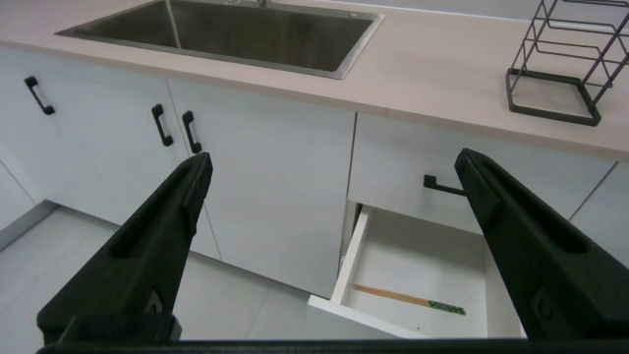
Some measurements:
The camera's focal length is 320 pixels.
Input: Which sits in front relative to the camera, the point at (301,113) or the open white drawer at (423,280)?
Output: point at (301,113)
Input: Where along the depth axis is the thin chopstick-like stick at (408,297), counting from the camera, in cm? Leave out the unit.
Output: 69.5
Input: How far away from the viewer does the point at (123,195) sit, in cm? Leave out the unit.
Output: 94.2
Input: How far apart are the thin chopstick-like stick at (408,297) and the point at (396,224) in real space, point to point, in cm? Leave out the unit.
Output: 18.9
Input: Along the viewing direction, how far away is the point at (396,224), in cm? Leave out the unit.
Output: 82.1
